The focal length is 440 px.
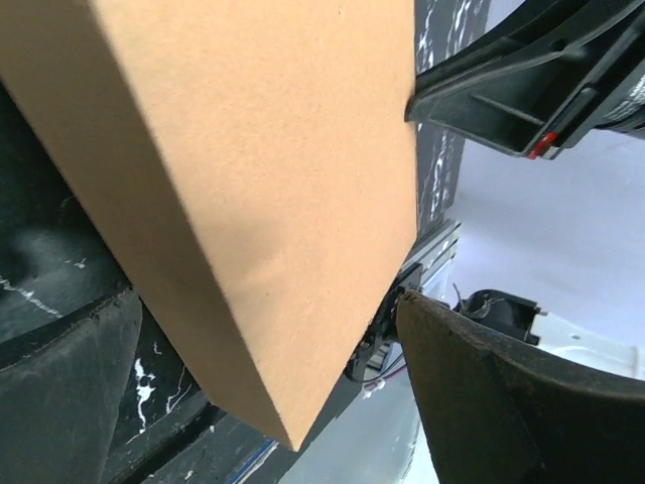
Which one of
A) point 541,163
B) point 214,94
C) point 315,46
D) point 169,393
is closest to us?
point 214,94

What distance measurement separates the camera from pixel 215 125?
0.397 ft

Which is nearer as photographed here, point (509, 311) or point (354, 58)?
point (354, 58)

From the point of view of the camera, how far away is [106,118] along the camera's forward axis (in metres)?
0.106

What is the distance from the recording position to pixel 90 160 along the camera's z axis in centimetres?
12.3

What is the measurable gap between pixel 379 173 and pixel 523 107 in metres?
0.102

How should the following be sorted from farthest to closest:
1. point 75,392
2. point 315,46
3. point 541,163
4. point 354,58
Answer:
1. point 541,163
2. point 354,58
3. point 315,46
4. point 75,392

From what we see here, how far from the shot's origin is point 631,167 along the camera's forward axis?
24.39 inches

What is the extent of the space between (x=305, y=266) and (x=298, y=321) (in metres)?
0.026

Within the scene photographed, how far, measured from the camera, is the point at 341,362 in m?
0.257

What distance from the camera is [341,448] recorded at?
0.507 meters

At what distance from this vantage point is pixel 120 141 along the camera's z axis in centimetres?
11.0

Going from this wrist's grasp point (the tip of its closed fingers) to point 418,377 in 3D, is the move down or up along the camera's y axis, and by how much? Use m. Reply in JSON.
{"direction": "down", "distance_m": 0.020}

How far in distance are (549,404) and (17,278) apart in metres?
0.159

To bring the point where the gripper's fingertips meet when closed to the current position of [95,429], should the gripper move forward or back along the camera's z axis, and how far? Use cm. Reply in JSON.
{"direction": "back", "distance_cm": 4.1}

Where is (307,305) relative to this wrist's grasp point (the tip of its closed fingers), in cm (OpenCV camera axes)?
(1.2, 1.0, 5.4)

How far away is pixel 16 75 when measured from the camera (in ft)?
0.362

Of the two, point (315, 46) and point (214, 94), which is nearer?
point (214, 94)

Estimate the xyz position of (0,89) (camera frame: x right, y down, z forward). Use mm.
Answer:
(-99, -47, 123)

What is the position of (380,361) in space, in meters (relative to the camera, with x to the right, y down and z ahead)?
(0.069, 0.144, 0.535)

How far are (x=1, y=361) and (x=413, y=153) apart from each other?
25.6 cm

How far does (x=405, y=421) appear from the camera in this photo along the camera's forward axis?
810 mm

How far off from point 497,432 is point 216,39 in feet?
0.371

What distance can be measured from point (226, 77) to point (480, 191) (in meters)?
0.660

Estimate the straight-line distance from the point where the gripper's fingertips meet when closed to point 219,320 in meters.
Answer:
0.024

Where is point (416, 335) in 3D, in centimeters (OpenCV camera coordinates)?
(2.8, 2.8, 13.4)

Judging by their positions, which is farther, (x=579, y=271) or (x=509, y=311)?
(x=579, y=271)
